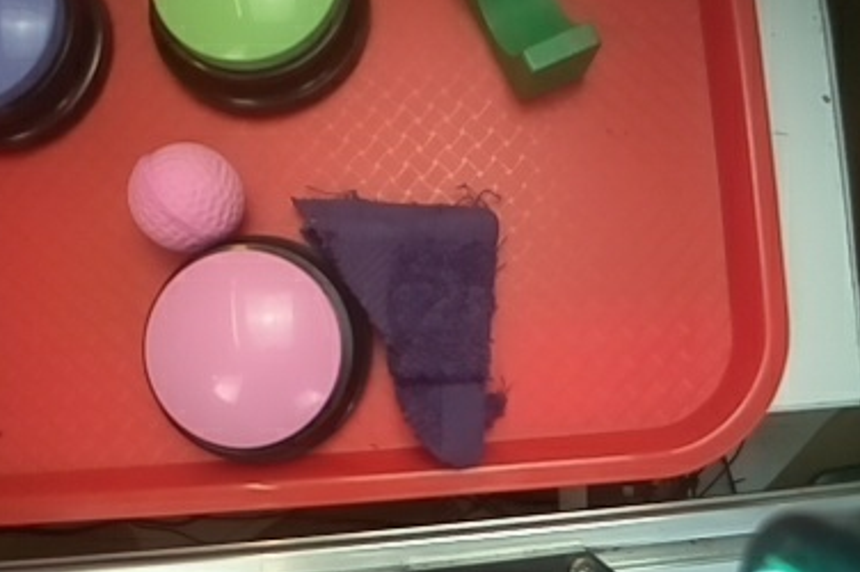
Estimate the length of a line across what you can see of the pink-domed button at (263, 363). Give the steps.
Physical size ≈ 7.1 cm
Edges: (167, 284), (322, 413)
Apparent size = √((322 - 167)² + (413 - 284)²) = 202 px
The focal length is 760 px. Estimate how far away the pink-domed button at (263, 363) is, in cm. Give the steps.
Depth = focal length · physical size / apparent size = 760 · 7.1 / 202 = 26.7 cm
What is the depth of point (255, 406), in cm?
26.8
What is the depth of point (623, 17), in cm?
31.0
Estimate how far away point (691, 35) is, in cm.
31.1
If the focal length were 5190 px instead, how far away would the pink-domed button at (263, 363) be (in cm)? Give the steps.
Depth = focal length · physical size / apparent size = 5190 · 7.1 / 202 = 182.4 cm
